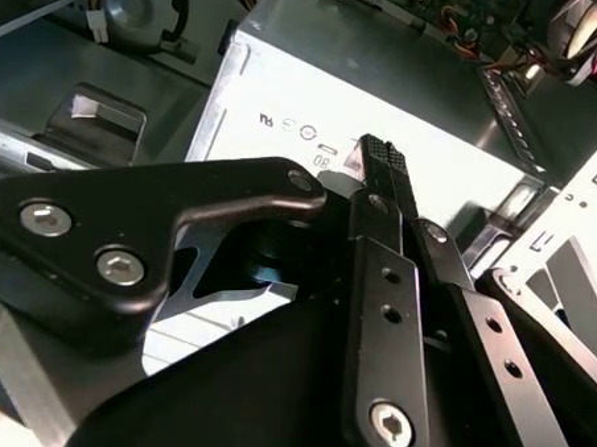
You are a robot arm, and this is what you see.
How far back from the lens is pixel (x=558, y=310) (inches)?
15.6 in.
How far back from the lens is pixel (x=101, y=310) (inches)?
2.8 in.
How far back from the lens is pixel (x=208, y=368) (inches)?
2.8 in.
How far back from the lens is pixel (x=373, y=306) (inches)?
3.3 in.
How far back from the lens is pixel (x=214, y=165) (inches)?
4.2 in.
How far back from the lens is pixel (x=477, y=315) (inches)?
3.6 in.
